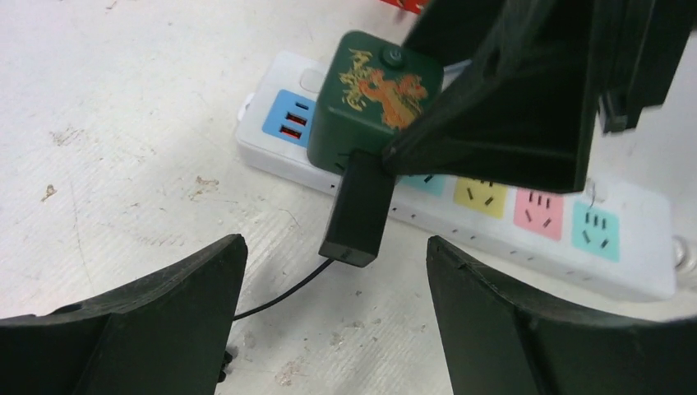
If the arms must not cross, with one working from the image's left and the other from its right, which object goes to the left arm, the socket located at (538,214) or the small black plug located at (366,188)? Answer in JSON.
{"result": "the small black plug"}
Which direction should a lid resting on the dark green plug located at (383,81) be shifted in the image to cover the socket instead, right or left? Answer in JSON.
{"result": "right"}
